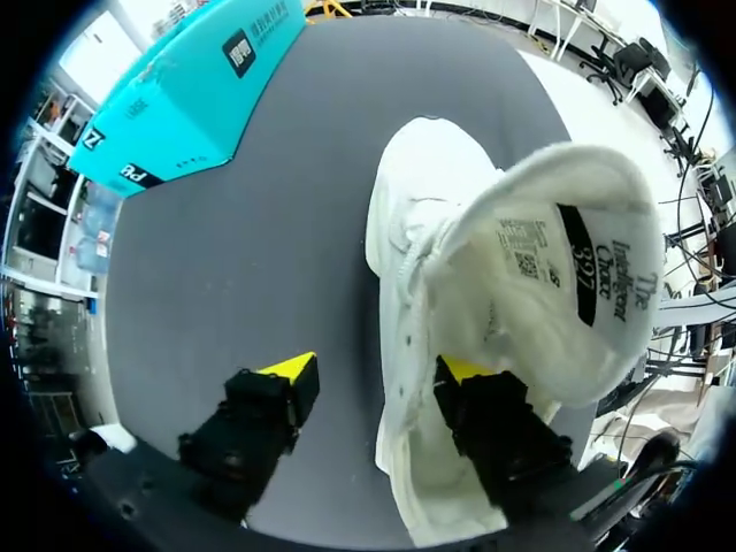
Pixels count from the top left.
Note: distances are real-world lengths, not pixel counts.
<question>I'm wondering how far the point at 332,158 is from the point at 278,281. No need to be exact.</question>
<answer>0.12 m</answer>
<question>Please report the distance between the lens and the point at 201,162. No need to be exact.</question>
<answer>0.20 m</answer>
<question>In this picture, how far from the camera is the point at 223,119? No need to be exact.</question>
<answer>0.18 m</answer>
<question>Give me the depth of the point at 332,158. No need to be exact.</question>
<answer>0.21 m</answer>
<question>Camera distance of the point at 181,337? No need to be exact.</question>
<answer>0.19 m</answer>
<question>Give me the range from the camera to the point at 278,281. No need to be exact.</question>
<answer>0.19 m</answer>
<question>How far off is the point at 191,413 from whoever took this picture? No need to be exact.</question>
<answer>0.17 m</answer>
<question>depth of the point at 190,363
No need to be exact.</question>
<answer>0.18 m</answer>
